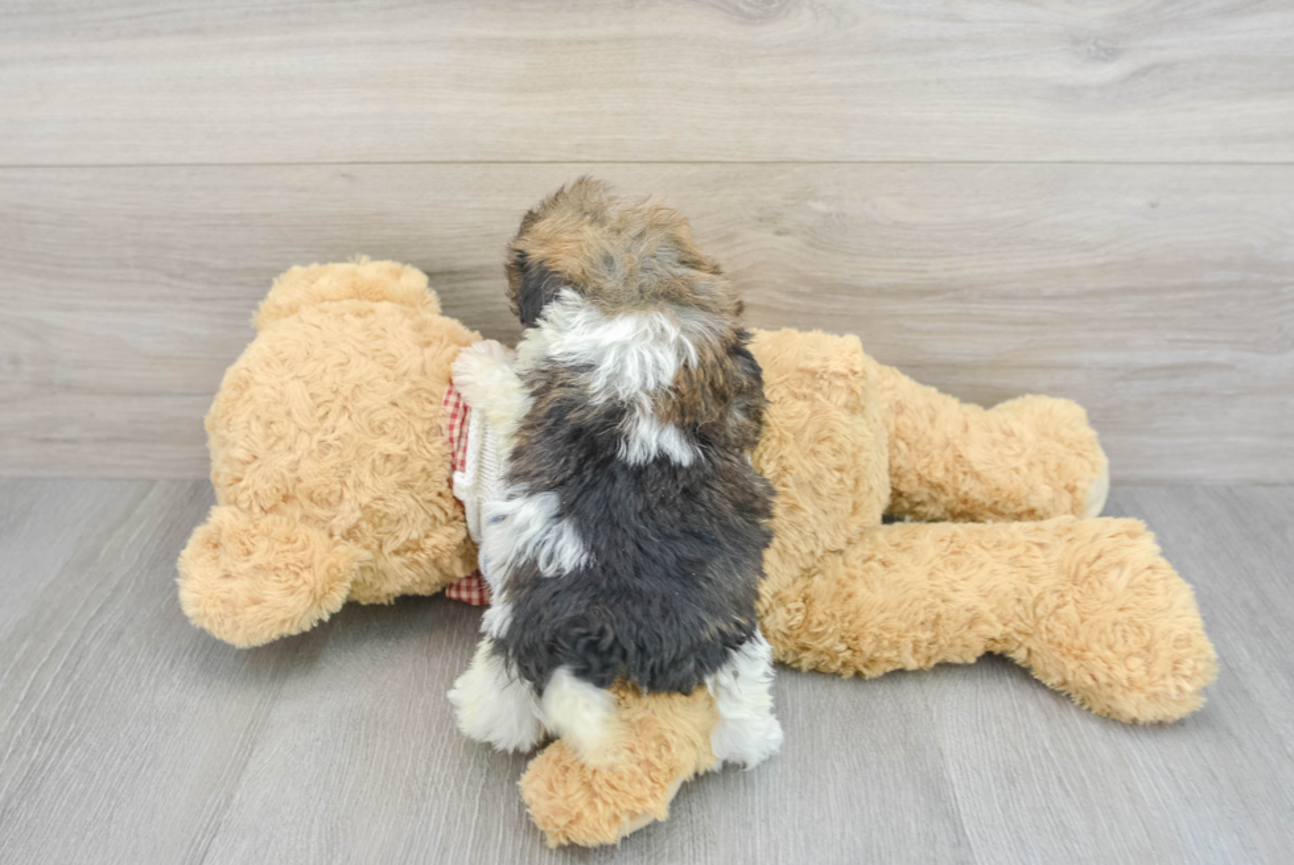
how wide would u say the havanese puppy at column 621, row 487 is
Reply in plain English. The havanese puppy at column 621, row 487 has a width of 12.3 cm.
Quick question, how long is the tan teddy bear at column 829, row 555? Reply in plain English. Measured along its longest side, the tan teddy bear at column 829, row 555 is about 49.0 cm.
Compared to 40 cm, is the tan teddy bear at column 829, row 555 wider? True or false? False
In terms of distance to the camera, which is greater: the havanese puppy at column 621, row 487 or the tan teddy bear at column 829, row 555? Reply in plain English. Between the havanese puppy at column 621, row 487 and the tan teddy bear at column 829, row 555, the greater distance from the camera belongs to the tan teddy bear.
